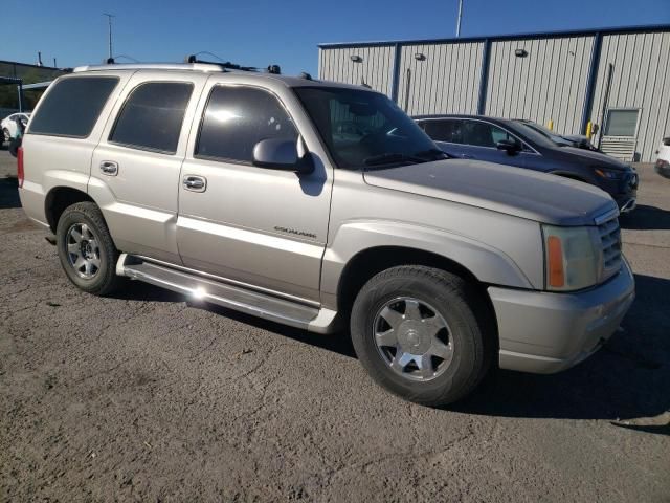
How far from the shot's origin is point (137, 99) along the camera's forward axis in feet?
14.3

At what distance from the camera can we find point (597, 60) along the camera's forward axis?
66.1 ft

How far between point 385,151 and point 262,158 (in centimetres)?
98

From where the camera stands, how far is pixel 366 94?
4.33 m

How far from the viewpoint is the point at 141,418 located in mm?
2928

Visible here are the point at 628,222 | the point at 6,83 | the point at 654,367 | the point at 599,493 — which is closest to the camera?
the point at 599,493

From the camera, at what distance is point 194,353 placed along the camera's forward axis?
12.3 ft

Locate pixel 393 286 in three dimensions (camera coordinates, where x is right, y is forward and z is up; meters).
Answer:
(0.34, 3.10, -0.20)

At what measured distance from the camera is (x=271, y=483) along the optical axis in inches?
97.2

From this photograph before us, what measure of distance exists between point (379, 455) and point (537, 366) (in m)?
0.96

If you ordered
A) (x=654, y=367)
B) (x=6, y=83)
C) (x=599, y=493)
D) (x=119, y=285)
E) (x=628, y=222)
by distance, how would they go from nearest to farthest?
1. (x=599, y=493)
2. (x=654, y=367)
3. (x=119, y=285)
4. (x=628, y=222)
5. (x=6, y=83)

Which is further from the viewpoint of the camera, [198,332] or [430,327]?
[198,332]

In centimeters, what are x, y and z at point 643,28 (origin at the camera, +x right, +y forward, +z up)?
(1098, 1916, 793)

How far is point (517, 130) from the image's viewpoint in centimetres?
868

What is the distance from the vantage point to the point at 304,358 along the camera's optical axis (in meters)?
3.74

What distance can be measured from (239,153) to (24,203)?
2.72 meters

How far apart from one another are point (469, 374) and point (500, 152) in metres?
6.30

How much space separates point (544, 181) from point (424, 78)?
21.8 meters

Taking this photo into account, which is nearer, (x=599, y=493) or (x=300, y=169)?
(x=599, y=493)

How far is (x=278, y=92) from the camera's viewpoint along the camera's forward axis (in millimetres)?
3641

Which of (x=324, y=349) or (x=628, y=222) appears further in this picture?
(x=628, y=222)

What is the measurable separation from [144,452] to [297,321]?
120 cm

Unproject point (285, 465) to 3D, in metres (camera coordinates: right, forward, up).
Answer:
(-0.24, 2.59, -1.03)
